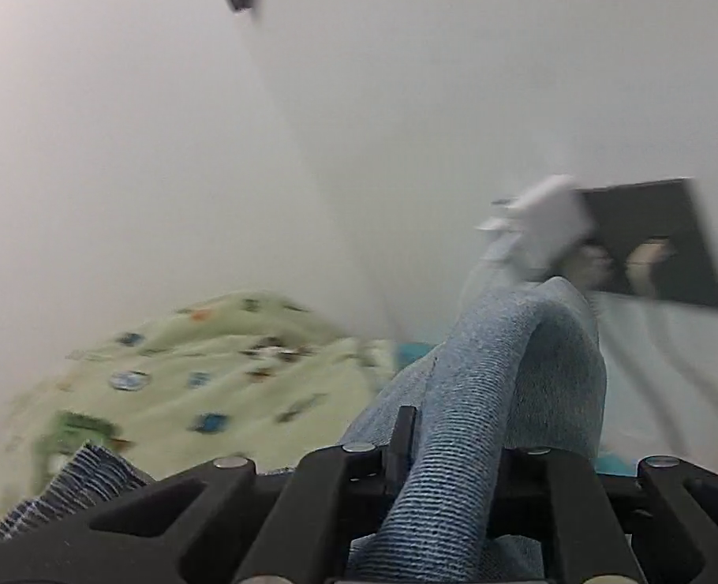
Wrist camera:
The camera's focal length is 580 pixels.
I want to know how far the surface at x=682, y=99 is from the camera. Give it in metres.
around 0.245 metres
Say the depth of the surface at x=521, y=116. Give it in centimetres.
around 39.7 centimetres
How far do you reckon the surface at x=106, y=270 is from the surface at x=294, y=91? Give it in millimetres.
around 621 millimetres
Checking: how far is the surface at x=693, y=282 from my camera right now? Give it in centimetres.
around 30.7 centimetres
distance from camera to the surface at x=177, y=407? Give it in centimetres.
around 88.7 centimetres
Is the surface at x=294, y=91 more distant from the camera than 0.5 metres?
yes
